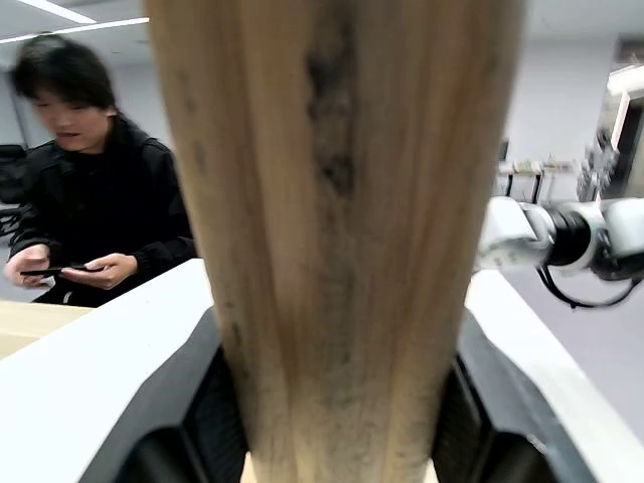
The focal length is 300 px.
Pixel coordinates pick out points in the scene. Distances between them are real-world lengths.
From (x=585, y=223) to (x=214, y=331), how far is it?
351 mm

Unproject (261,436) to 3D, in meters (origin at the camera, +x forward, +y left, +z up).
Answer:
(0.068, 0.016, -0.038)

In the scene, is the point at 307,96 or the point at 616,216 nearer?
the point at 307,96

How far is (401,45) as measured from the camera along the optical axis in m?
0.037

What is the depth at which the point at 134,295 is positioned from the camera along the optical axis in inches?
19.22

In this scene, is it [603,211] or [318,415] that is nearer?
[318,415]

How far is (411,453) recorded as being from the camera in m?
0.067

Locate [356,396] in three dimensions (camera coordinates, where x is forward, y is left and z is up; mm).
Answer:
(61, -5, -26)

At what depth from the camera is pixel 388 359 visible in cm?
5.7

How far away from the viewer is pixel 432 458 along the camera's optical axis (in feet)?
0.231

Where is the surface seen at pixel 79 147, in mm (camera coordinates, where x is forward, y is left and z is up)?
(846, 698, 325)

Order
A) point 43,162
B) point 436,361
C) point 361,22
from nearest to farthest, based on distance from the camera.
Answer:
1. point 361,22
2. point 436,361
3. point 43,162

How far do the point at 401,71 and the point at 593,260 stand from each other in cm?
35.6

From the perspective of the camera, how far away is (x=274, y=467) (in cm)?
7.2

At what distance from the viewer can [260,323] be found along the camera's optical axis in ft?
0.183

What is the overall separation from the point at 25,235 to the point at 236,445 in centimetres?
113.1

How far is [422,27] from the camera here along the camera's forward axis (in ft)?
0.121

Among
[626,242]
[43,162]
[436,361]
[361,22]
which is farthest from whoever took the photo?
[43,162]

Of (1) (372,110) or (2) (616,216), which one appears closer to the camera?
(1) (372,110)

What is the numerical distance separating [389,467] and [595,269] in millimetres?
342

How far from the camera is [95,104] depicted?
0.815 meters
